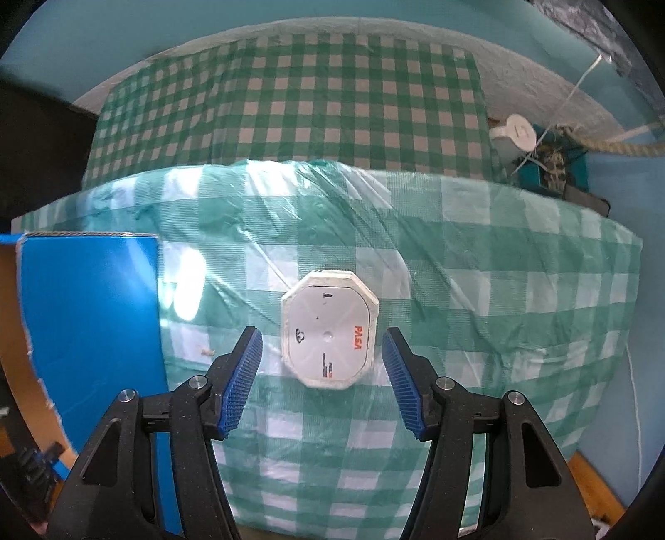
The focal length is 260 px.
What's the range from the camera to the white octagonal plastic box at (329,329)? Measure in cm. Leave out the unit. 13.3
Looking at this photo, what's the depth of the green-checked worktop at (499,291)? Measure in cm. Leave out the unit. 13.9
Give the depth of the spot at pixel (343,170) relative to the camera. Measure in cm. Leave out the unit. 14.4
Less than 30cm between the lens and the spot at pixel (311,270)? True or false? True.
